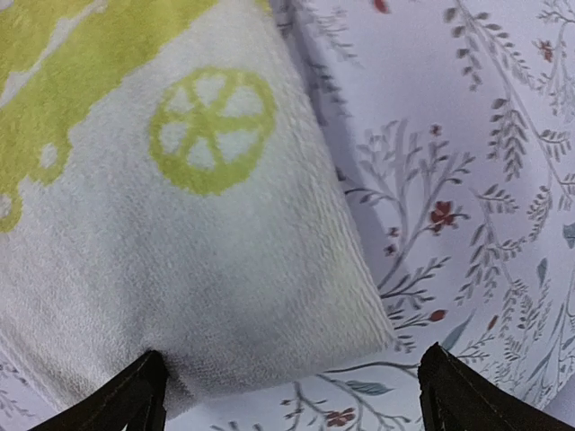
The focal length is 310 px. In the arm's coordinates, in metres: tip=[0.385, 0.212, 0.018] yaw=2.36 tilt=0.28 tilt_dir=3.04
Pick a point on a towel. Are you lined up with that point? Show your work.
Towel: at (174, 217)
Spot straight below the gripper: (287, 355)
Gap right in the picture ~ -0.031 m
Gap up in the picture ~ 0.054 m
Picture right, in the arm's axes = (cos(yaw), sin(yaw)) = (cos(2.36), sin(2.36)) = (-0.710, 0.704)
Picture up, in the arm's axes = (-sin(yaw), cos(yaw)) = (-0.704, -0.710)
Move = gap right * picture right + gap up * picture up = -0.031 * (-0.710, 0.704) + 0.054 * (-0.704, -0.710) = (-0.016, -0.060) m
New position = tip + move = (0.385, 0.212) + (-0.016, -0.060) = (0.369, 0.152) m
Length of the move = sqrt((-0.016)**2 + (-0.060)**2) = 0.062 m
Lined up (within 0.02 m)? 0.062 >= 0.02, so no
